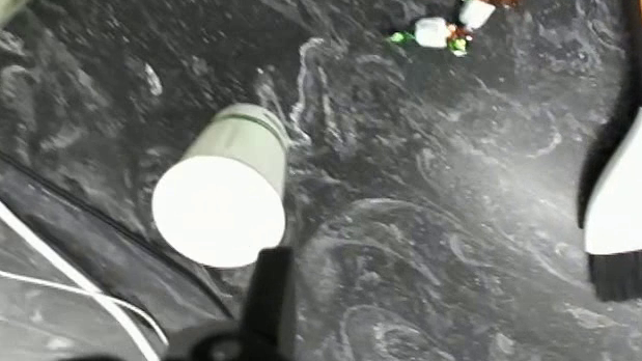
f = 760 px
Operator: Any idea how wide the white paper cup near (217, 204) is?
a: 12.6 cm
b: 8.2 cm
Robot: b: 8.2 cm
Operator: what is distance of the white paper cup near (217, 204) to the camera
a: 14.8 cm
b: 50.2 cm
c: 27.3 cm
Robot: b: 50.2 cm
